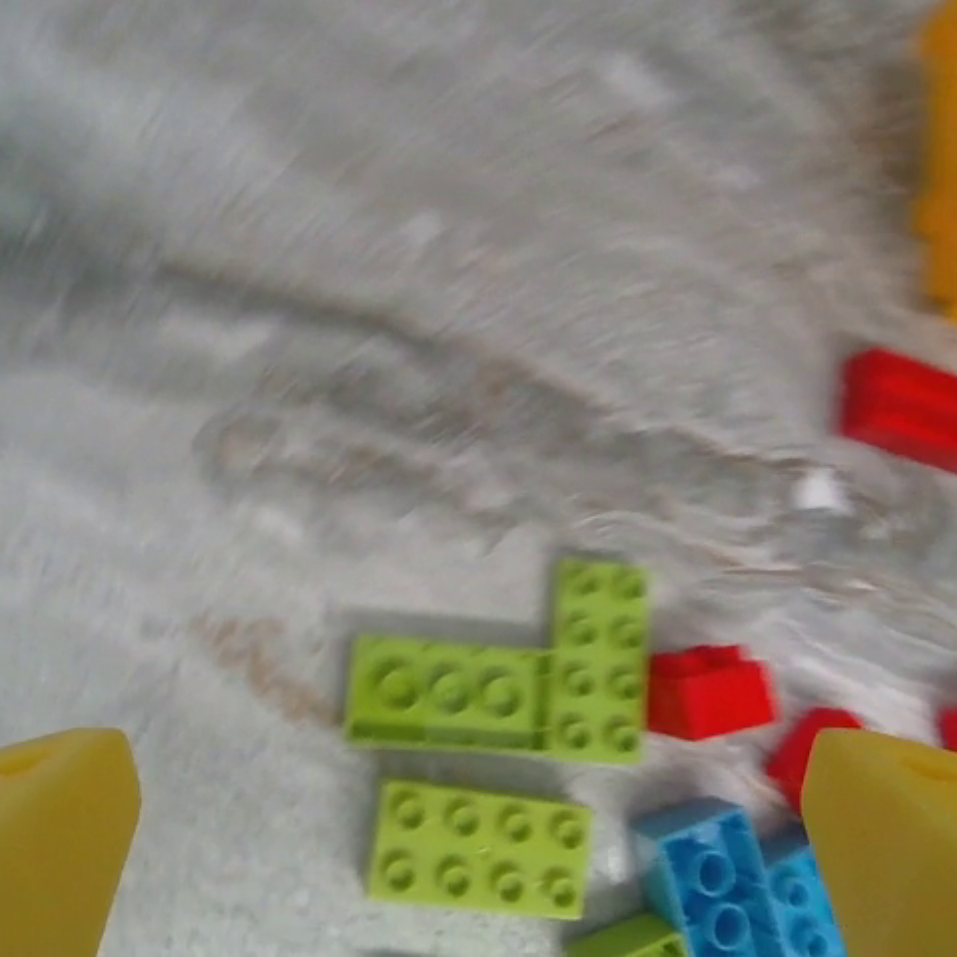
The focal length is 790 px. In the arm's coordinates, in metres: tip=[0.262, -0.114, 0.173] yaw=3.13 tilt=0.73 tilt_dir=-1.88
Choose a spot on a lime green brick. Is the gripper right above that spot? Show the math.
Lime green brick: pixel (601, 597)
Spot straight below the gripper: (342, 717)
Gap right in the image ≈ 0.083 m
Gap up in the image ≈ 0.038 m
Image right, in the arm's axes = (cos(yaw), sin(yaw)) = (cos(3.13), sin(3.13)) = (-1.000, 0.012)
Image up, in the arm's axes = (-sin(yaw), cos(yaw)) = (-0.012, -1.000)
Move = gap right × image right + gap up × image up = 0.083 × (-1.000, 0.012) + 0.038 × (-0.012, -1.000) = (-0.083, -0.037) m
Goal = tip + move = (0.262, -0.114) + (-0.083, -0.037) = (0.179, -0.151) m
Length of the move = √((-0.083)² + (-0.037)²) = 0.091 m
Lined up (within 0.02 m)? 0.091 ≥ 0.02, so no
